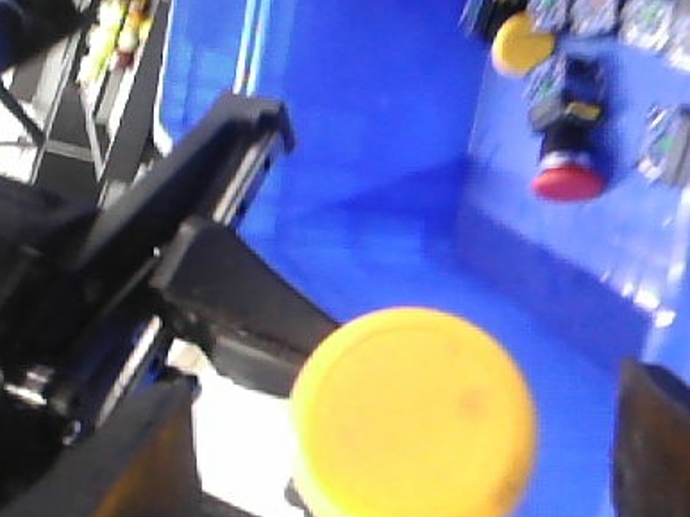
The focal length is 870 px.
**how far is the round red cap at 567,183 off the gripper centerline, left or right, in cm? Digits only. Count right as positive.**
+9.2

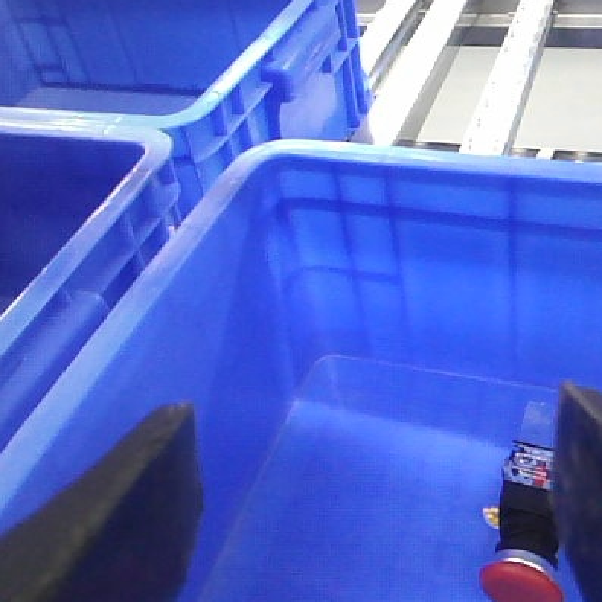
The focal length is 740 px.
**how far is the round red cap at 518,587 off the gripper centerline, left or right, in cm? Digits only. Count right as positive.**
+6.6

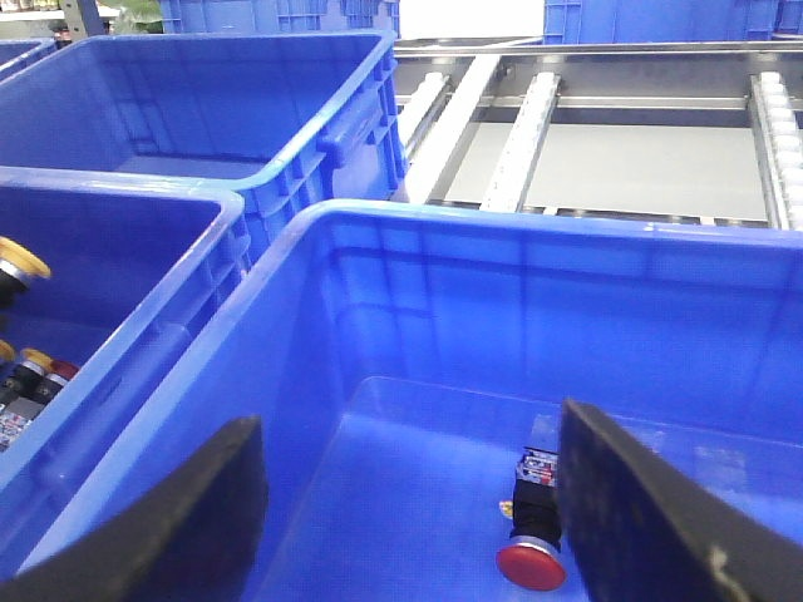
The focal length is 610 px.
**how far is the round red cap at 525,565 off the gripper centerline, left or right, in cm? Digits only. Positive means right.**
+6.4

